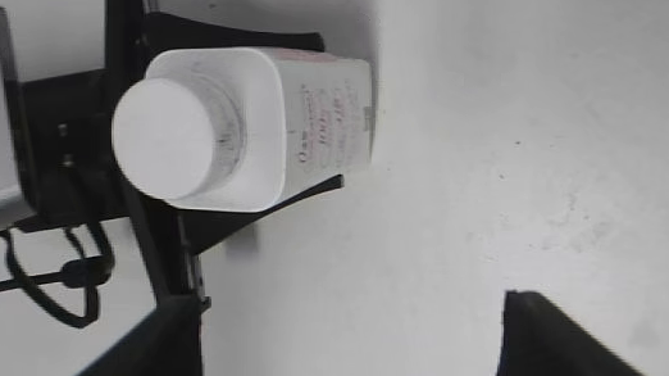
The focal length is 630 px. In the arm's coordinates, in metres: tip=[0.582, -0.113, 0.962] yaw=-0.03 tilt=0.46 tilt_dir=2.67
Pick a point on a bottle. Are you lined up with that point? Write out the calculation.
Bottle: at (280, 131)
Going straight down, the gripper lands at: (506, 178)
Gap right in the image ≈ -0.060 m
Gap up in the image ≈ 0.028 m
Image right, in the arm's axes = (cos(yaw), sin(yaw)) = (cos(-0.03), sin(-0.03)) = (1.000, -0.030)
Image up, in the arm's axes = (-sin(yaw), cos(yaw)) = (0.030, 1.000)
Move = gap right × image right + gap up × image up = -0.060 × (1.000, -0.030) + 0.028 × (0.030, 1.000) = (-0.059, 0.030) m
Target = tip + move = (0.582, -0.113) + (-0.059, 0.030) = (0.523, -0.083) m
Distance to move = √((-0.059)² + 0.030²) = 0.066 m
Lined up (within 0.02 m)? 0.066 ≥ 0.02, so no
